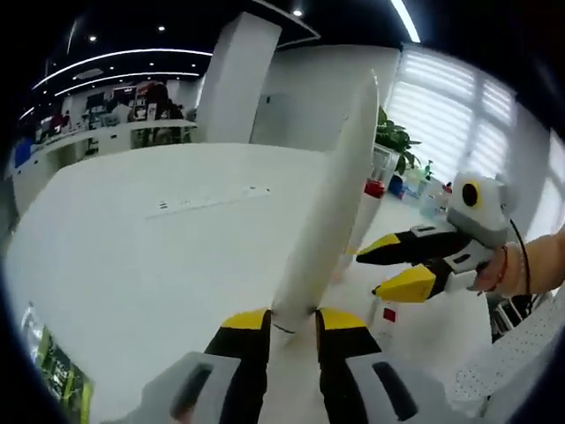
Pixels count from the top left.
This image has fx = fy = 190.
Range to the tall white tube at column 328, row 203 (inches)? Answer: I'd say 3.6 inches.
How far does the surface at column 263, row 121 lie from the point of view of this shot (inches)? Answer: I'd say 115.7 inches.
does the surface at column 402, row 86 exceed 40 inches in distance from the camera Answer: Yes.
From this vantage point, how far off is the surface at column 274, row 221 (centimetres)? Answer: About 30.4 centimetres from the camera.
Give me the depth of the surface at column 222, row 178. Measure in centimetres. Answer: Around 40.7 centimetres.
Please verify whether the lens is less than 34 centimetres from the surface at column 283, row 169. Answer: No.
